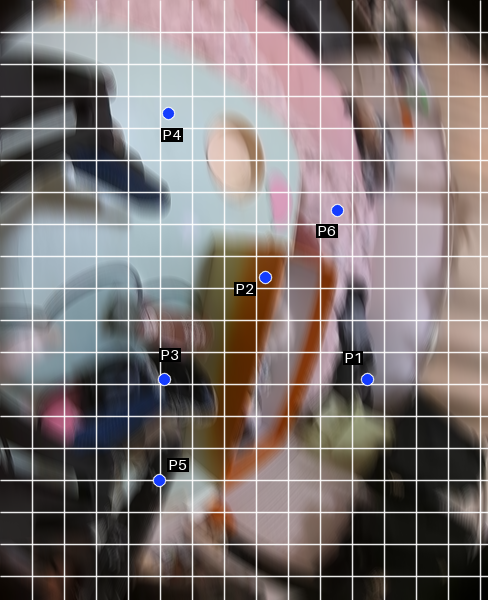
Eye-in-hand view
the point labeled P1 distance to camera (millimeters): 1150
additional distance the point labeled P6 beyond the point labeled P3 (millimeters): 463
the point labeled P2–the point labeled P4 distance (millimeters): 140
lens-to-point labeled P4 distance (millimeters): 120
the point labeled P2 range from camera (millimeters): 152
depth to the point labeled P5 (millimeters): 114
